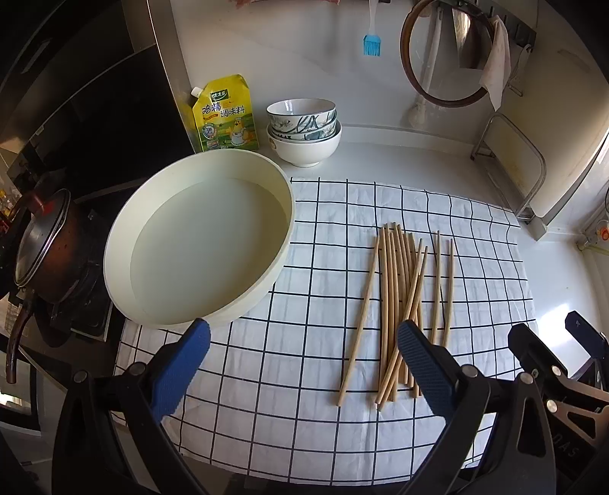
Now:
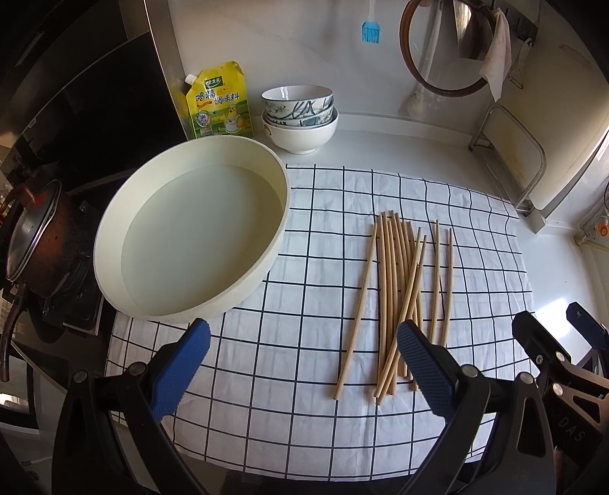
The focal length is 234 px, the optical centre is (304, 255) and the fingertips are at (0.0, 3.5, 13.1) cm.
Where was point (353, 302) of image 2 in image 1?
[356, 313]
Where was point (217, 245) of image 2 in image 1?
[224, 257]
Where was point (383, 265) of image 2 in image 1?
[385, 276]
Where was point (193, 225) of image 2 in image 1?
[201, 237]
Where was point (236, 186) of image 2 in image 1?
[242, 199]
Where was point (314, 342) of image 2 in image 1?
[318, 351]
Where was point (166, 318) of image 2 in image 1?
[174, 326]
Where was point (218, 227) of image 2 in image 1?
[225, 239]
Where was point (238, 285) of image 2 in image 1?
[245, 296]
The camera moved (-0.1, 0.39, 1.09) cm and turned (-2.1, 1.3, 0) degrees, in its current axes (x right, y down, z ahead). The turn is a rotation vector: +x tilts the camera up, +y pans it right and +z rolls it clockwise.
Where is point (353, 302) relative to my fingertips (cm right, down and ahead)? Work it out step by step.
Match in image 1: (356, 313)
Lens distortion: small
With the camera's turn undone = (356, 313) rotated by (2.1, -1.3, 0) degrees = (350, 304)
Shift in x = 350 − 353 = -3 px, too small to triangulate
Depth by eye ≈ 27.5 cm
Right of the camera ≈ 6.0 cm
Down from the camera ≈ 5.8 cm
From the fingertips = (right, down, depth) − fingertips = (6.0, 5.8, 27.5) − (0.0, 3.5, 13.1) = (6.0, 2.3, 14.4) cm
If I closed now, would that point be between the fingertips? no
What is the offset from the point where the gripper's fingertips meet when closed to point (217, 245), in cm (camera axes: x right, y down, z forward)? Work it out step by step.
Match in image 1: (224, 257)
Lens distortion: small
With the camera's turn undone = (224, 257) rotated by (2.1, -1.3, 0) degrees = (218, 248)
Shift in y = 248 − 245 = 3 px, too small to triangulate
Depth by eye ≈ 28.8 cm
Right of the camera ≈ -11.3 cm
Down from the camera ≈ -1.3 cm
From the fingertips = (right, down, depth) − fingertips = (-11.3, -1.3, 28.8) − (0.0, 3.5, 13.1) = (-11.3, -4.8, 15.7) cm
If I closed now, would that point be between the fingertips? no
